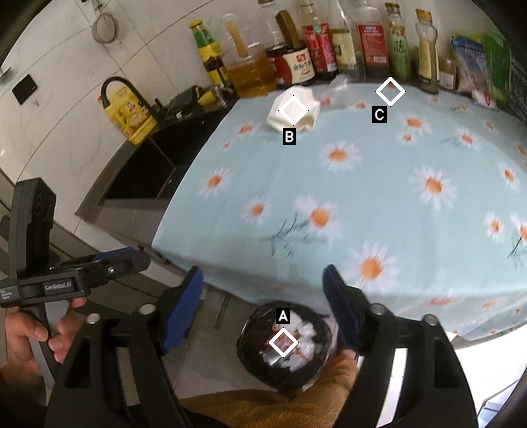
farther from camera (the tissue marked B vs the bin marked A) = bin
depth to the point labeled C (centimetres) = 28.8
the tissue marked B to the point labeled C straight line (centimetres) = 23.1
